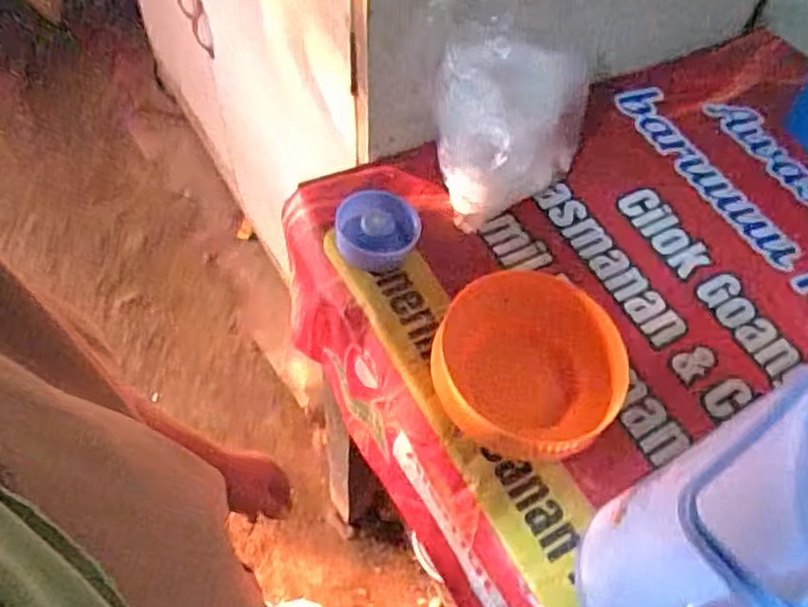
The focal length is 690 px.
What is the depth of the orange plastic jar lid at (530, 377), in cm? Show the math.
Endpoints: (430, 367), (630, 367)
Real span ~ 16.5 cm
Apparent span = 630 - 430 = 200 px
Distance from the camera = focal length * real span / apparent span = 690 * 16.5 / 200 = 56.9 cm
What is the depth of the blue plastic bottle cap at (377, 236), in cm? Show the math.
Endpoints: (333, 230), (421, 230)
Real span ~ 8.0 cm
Apparent span = 421 - 333 = 88 px
Distance from the camera = focal length * real span / apparent span = 690 * 8.0 / 88 = 62.7 cm
